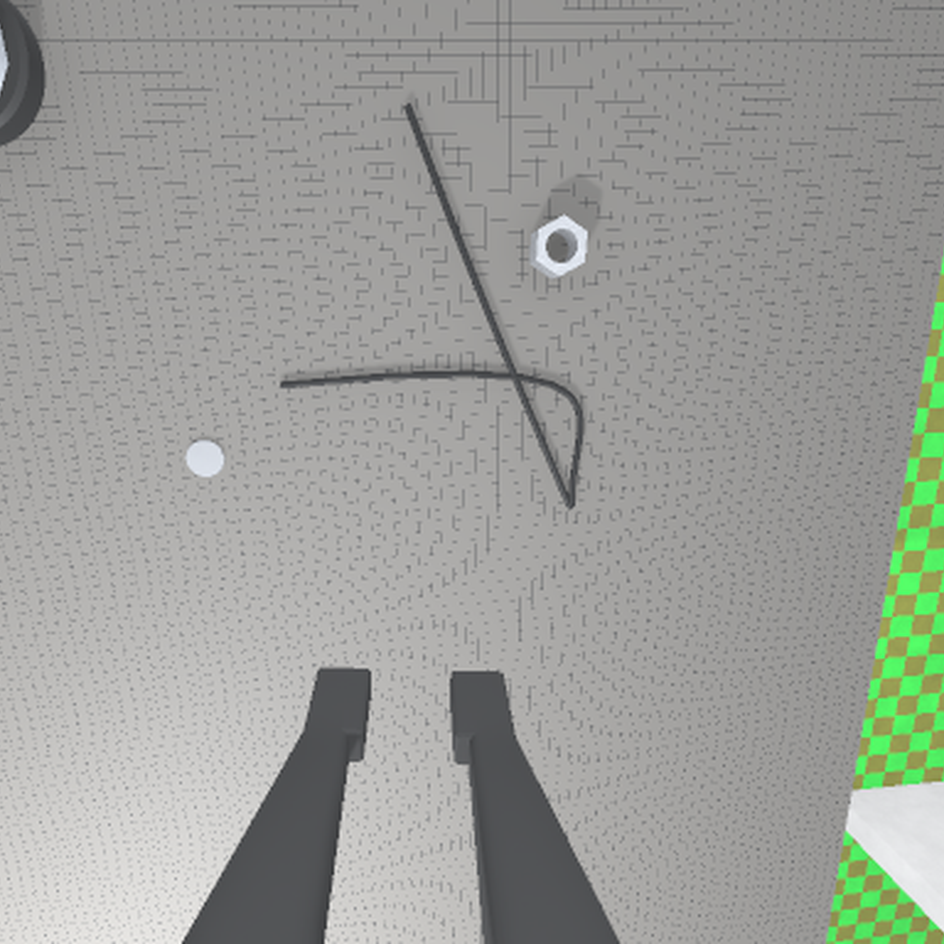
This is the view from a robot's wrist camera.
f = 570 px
Operator: sideways offset the coin at (x=205, y=458) vs gripper
Answer in centimetres. Roughly is fine. Just the number. Positive means right.
Robot: -15
Operator: What translation, sideways and vertical only, points the jaws at the nut at (x=574, y=247) in centimetres? Roughly is fine. Just the number. Count right and up as positive.
Robot: (10, 8)
Operator: As viewed from the wrist camera, by how much is the point at (x=795, y=156) above or below the gripper's line in centimetres? Roughly is fine. Just the number. Positive means up.
Robot: 14
Operator: The point at (x=615, y=350): offset from the fingertips, in the hand frame in centimetres? Roughly is fine. Just the number. Use signs: + is right and up and forward.
Robot: (14, 1, 32)
Operator: to point at the point at (x=200, y=52) how must the gripper move in left right and up down
Answer in centimetres. Roughly is fine. Just the number. Count right and up as positive.
Robot: (-13, 19)
Operator: how far sideways is the point at (x=795, y=156) from the tool tip
Answer in centimetres. Roughly is fine. Just the number. Positive means right.
Robot: 25
Operator: how far ahead of the gripper tips is the coin at (x=205, y=458) along its axis
Answer in centimetres. Roughly is fine. Just the number.
Robot: 28
